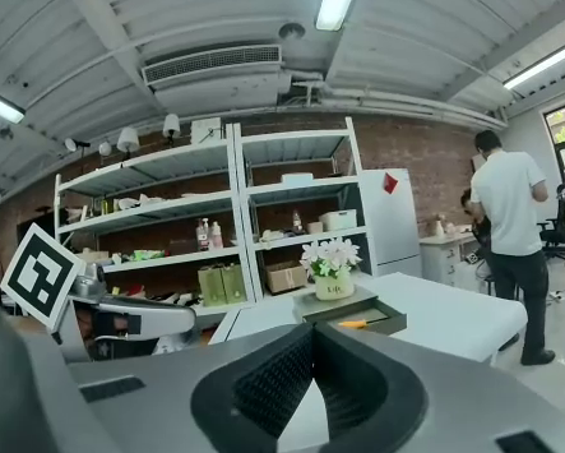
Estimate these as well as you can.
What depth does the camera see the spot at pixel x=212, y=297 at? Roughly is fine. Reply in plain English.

Around 5ft.

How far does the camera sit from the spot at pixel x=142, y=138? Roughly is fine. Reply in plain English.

Its depth is about 7ft.

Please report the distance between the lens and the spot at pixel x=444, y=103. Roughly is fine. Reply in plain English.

6ft from the camera.

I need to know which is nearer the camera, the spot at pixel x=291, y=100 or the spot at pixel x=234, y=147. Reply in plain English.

The spot at pixel x=234, y=147 sits closer.

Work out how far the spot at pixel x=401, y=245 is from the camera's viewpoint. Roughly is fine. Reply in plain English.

Depth: 5ft.

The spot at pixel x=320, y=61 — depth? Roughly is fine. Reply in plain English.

I'd say 6ft.

